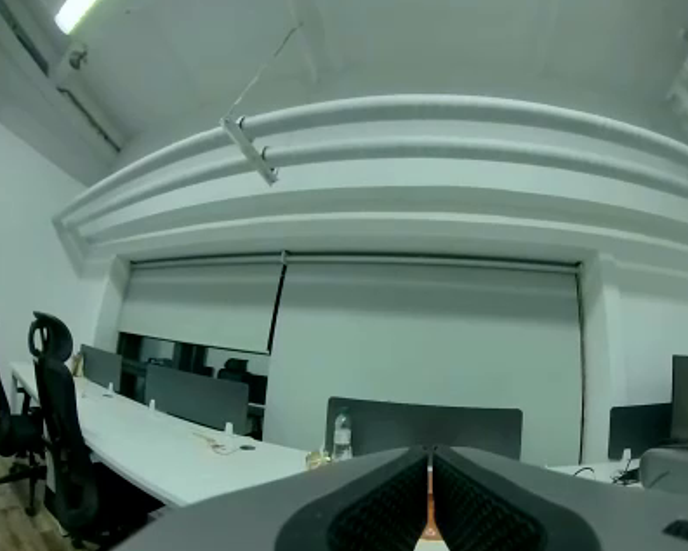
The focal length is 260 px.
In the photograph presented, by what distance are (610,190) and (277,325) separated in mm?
2104

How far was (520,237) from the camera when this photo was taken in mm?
1134

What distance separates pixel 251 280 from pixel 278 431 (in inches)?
38.64

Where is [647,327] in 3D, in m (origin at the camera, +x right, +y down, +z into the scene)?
(1.510, 0.211, 0.745)

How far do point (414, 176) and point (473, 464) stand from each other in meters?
1.428

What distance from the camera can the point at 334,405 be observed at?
3.506 feet

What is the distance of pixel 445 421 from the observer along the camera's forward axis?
89.4 centimetres

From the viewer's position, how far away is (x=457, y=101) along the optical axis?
840 mm

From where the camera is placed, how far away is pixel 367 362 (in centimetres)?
136.7

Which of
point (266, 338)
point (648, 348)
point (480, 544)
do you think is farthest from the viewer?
point (266, 338)

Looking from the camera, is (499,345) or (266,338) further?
(266,338)

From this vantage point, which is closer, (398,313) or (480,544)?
(480,544)

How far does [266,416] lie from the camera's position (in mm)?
1462

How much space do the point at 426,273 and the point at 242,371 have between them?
1.316m

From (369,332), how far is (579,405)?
123.2 centimetres

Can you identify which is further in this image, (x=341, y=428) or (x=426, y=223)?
(x=426, y=223)

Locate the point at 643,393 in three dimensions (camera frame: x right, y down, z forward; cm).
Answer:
(141.4, 54.2, 64.5)

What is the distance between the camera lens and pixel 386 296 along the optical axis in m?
1.472

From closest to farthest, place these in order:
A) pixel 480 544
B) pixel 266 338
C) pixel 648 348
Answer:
1. pixel 480 544
2. pixel 648 348
3. pixel 266 338

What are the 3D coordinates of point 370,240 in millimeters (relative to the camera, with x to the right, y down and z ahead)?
(144, -194, 1477)

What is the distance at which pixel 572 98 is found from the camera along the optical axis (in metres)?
1.269

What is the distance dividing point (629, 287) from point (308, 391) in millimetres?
1882

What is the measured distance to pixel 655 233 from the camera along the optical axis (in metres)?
0.867
